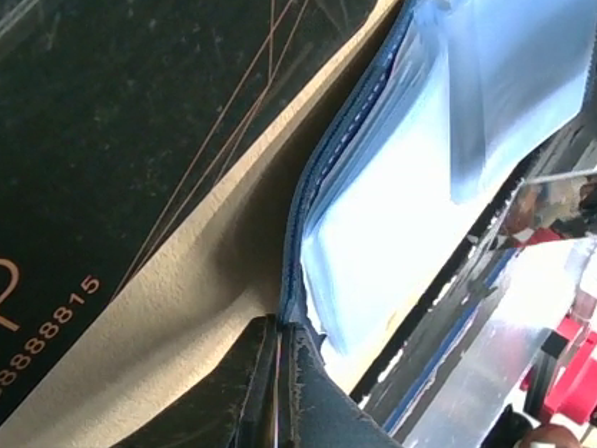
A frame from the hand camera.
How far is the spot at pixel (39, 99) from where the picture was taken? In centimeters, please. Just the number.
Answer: 5.7
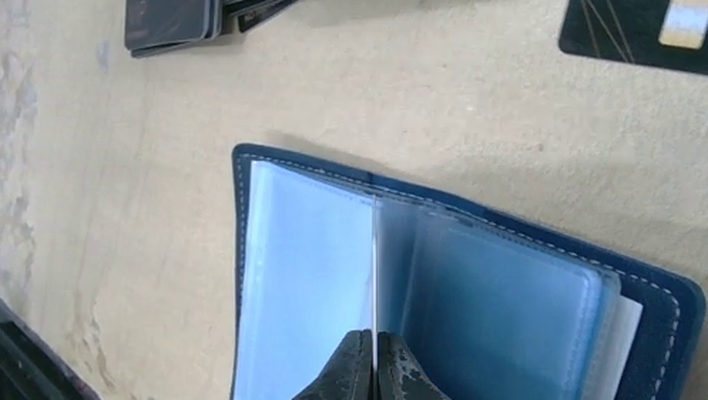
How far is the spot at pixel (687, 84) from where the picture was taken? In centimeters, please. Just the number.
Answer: 12.5
